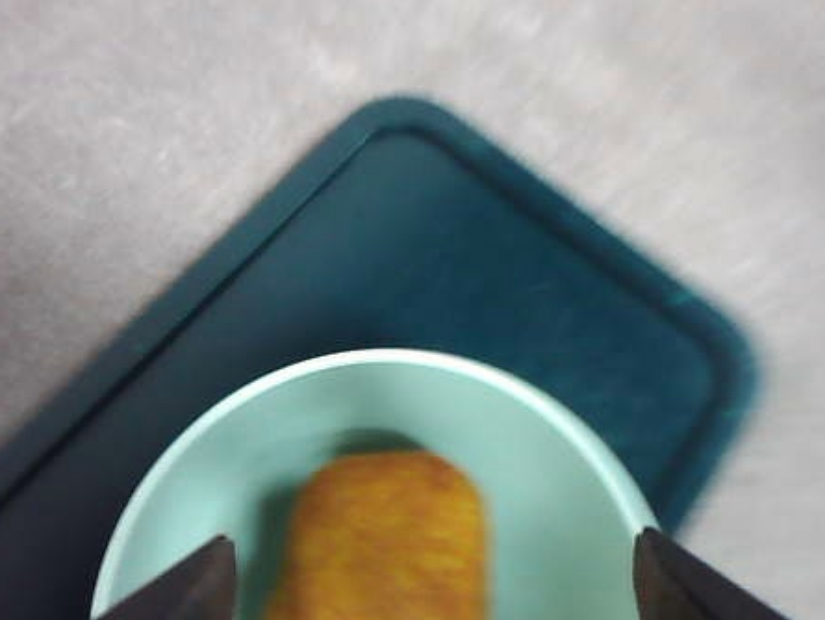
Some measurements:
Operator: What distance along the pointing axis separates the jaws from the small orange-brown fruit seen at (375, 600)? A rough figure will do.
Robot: 2in
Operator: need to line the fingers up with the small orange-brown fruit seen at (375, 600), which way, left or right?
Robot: left
